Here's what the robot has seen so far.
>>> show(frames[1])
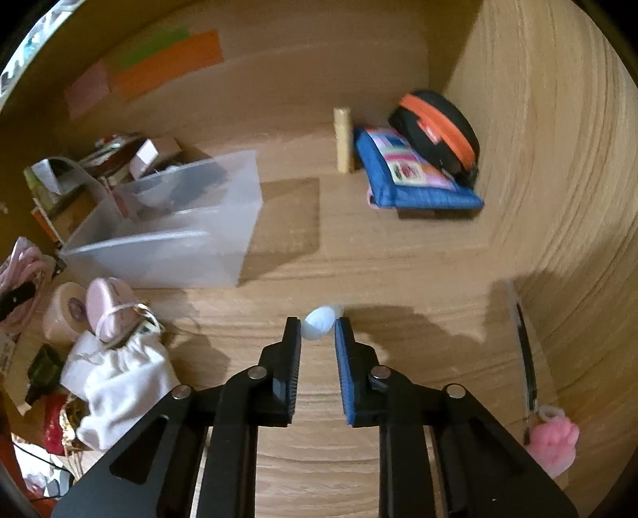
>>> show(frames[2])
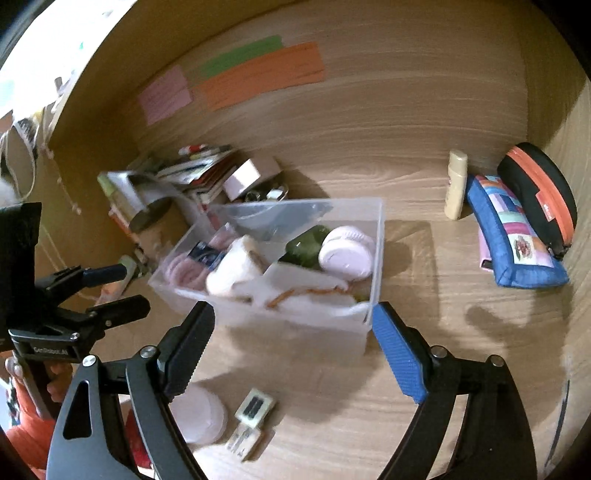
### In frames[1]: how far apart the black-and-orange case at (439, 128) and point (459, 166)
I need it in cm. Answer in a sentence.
My estimate is 4.7 centimeters.

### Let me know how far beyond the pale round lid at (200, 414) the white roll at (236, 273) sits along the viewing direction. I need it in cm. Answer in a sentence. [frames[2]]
Depth difference is 7.7 centimeters.

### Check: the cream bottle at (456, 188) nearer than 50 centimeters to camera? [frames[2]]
yes

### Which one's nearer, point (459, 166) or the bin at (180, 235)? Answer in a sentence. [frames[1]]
Pretty sure it's the bin at (180, 235).

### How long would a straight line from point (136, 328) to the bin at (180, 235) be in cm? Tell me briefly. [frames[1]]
About 9.9 centimeters, straight-line.

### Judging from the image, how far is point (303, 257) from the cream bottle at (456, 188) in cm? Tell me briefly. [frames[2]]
roughly 22.6 centimeters

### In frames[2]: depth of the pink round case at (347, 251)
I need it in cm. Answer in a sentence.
It's roughly 21.7 centimeters from the lens.

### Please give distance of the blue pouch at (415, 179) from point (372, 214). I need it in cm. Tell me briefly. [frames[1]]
Somewhere around 6.9 centimeters.

